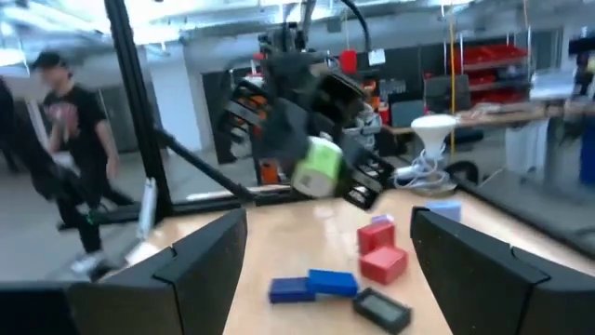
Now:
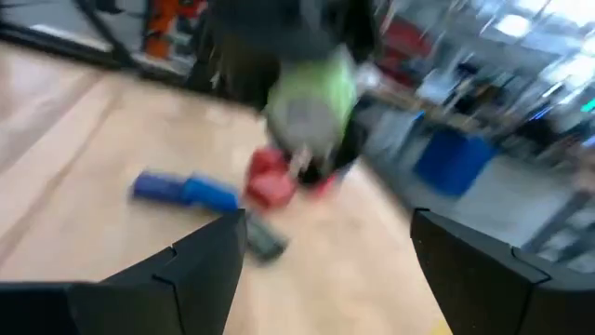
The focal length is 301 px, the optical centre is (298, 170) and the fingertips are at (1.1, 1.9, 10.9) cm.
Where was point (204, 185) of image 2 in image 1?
[324, 273]
